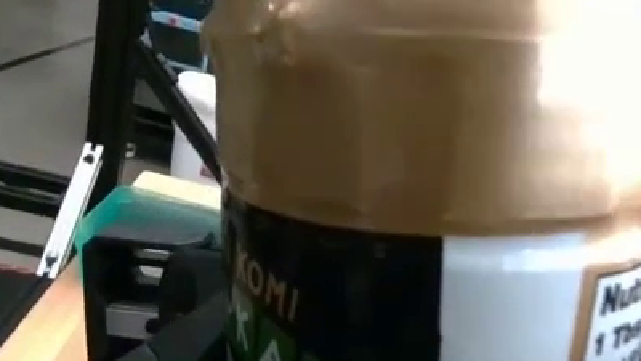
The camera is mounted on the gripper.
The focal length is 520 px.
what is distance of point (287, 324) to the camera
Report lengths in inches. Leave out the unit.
2.4
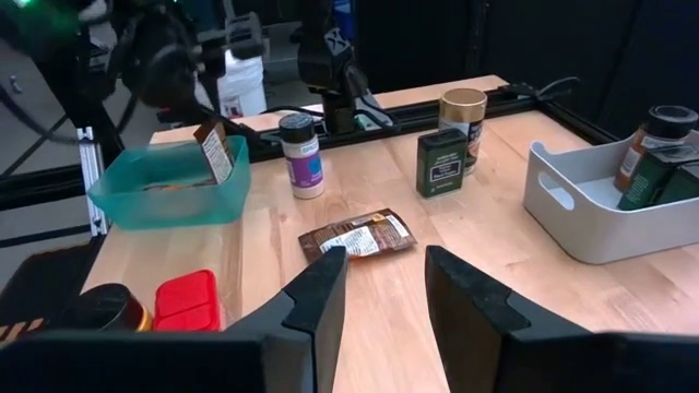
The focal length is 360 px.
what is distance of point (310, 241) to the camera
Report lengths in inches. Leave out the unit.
16.6
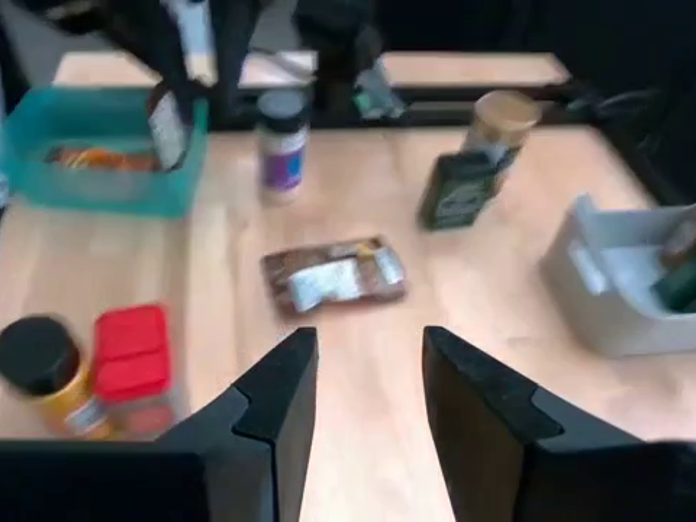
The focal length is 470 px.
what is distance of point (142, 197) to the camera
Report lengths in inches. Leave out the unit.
17.9
